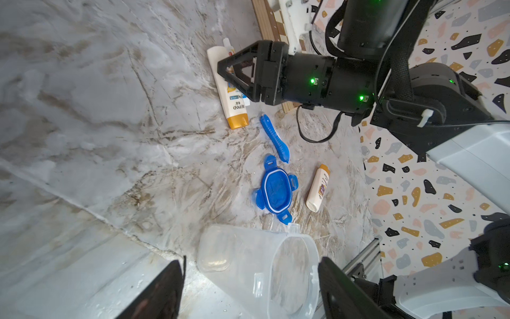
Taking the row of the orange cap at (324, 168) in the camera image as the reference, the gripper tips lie below it.
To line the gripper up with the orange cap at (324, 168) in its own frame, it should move 19 cm to the right and 12 cm down.
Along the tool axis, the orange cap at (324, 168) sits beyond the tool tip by 34 cm.
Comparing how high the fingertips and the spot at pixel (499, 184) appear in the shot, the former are lower.
